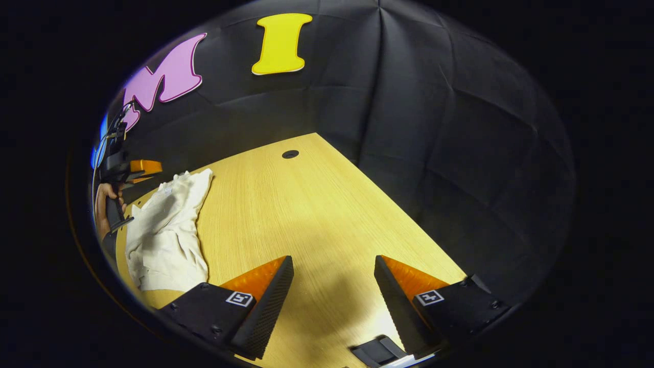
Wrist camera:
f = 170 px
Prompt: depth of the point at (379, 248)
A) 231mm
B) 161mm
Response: A

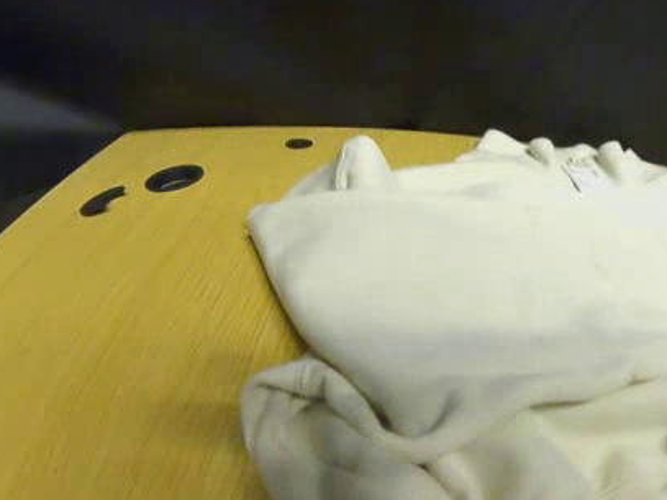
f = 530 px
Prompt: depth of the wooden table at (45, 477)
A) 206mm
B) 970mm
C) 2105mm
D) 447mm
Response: A

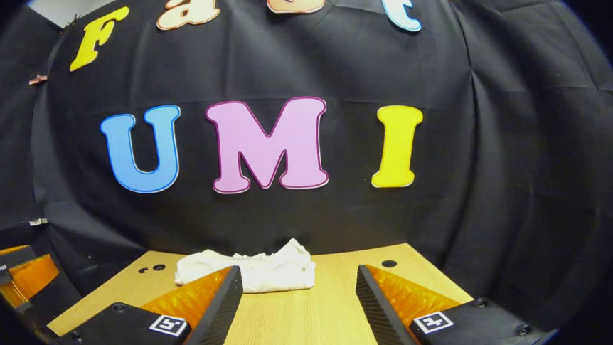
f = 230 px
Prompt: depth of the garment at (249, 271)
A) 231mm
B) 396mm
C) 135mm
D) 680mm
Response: D

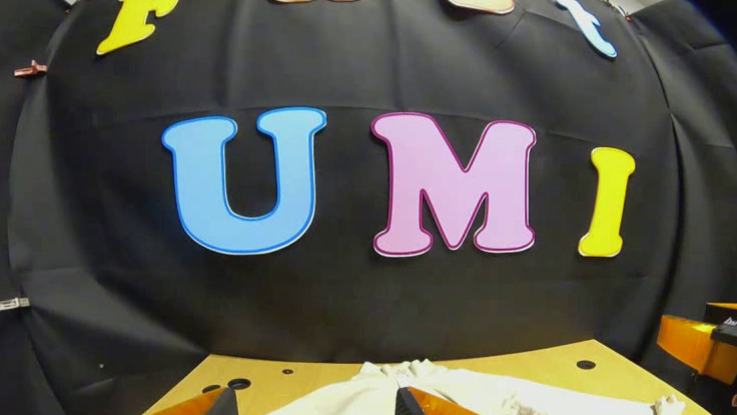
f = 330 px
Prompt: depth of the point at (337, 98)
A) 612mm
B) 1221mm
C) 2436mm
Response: A

